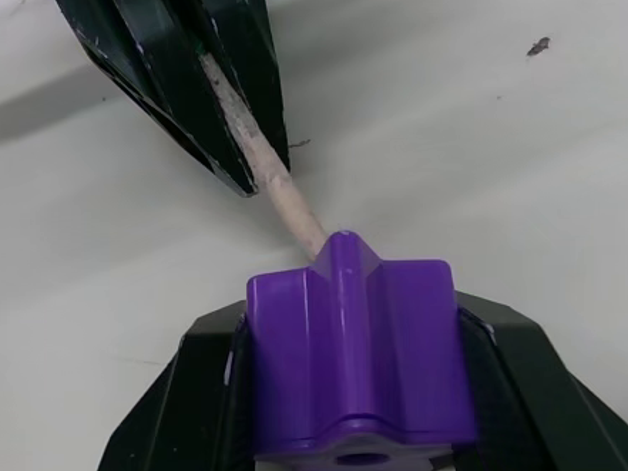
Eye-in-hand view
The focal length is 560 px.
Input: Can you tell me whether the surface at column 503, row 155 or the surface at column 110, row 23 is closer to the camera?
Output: surface at column 110, row 23
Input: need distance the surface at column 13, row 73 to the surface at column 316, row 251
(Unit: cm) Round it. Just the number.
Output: 12
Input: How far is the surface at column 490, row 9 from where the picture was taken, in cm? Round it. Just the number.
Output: 14
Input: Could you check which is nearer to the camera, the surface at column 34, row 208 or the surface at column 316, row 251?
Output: surface at column 316, row 251
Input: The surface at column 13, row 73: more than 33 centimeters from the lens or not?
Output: no
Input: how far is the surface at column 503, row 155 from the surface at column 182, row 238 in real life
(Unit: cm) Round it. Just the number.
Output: 7
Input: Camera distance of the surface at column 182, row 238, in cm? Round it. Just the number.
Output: 12
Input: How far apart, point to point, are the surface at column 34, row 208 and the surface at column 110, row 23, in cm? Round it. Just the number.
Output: 5
